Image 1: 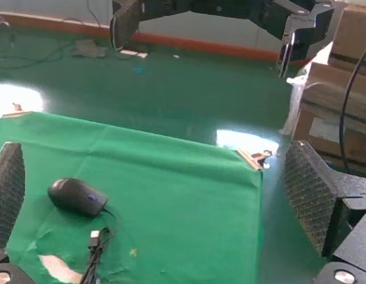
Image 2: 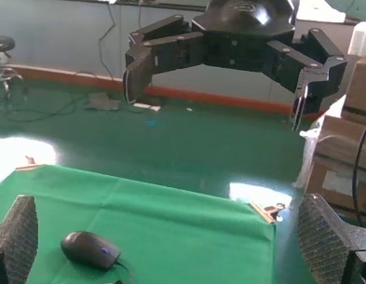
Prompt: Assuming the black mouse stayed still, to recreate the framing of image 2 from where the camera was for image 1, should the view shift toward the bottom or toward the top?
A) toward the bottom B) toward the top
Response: B

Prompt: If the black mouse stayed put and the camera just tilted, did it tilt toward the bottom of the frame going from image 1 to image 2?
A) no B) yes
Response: A

